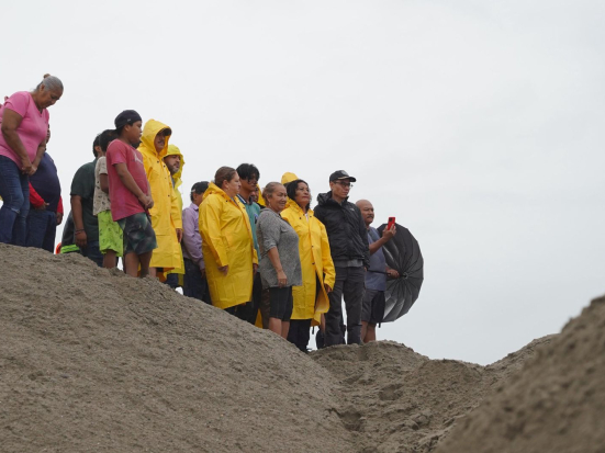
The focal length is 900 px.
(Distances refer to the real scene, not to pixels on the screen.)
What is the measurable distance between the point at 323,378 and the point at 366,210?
3296mm

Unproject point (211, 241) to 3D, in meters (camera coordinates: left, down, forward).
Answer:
(0.83, 0.14, 8.23)

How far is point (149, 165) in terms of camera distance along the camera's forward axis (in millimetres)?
7954

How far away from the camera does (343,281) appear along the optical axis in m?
9.10

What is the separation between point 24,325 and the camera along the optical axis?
5.97 m

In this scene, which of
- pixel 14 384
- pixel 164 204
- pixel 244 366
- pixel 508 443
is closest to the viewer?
pixel 508 443

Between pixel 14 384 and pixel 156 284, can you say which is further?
pixel 156 284

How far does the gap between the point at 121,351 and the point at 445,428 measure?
2.24 m

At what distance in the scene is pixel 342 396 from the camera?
7.15 m

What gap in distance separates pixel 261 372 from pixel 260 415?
77 cm

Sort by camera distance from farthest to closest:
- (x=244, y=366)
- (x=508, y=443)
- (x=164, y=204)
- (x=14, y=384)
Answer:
(x=164, y=204) → (x=244, y=366) → (x=14, y=384) → (x=508, y=443)

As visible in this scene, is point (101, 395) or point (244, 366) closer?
point (101, 395)

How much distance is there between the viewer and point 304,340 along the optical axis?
9.06 meters

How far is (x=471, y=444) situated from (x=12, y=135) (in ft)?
17.1

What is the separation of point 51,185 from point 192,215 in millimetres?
1733

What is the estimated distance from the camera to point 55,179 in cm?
792

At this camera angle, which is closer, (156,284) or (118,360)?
(118,360)

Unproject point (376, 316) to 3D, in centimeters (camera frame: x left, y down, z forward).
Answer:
(-82, 101, 1012)

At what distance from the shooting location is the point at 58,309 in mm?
6299

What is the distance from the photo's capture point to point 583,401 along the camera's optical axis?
2.50m

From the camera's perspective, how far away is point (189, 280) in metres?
8.88

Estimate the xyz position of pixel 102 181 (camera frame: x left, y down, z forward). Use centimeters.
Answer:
(161, -36, 723)

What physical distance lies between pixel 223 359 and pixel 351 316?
9.23ft
